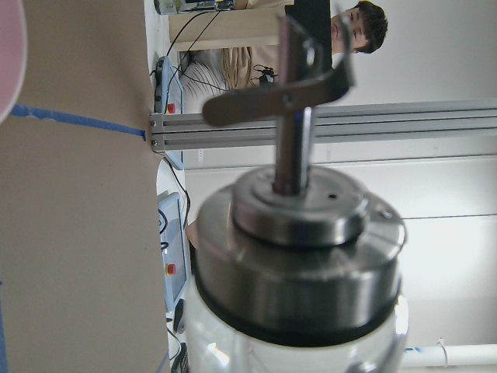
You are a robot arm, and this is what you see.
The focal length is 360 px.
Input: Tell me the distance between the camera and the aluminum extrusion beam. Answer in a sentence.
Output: The scene depth at the aluminum extrusion beam is 586 millimetres.
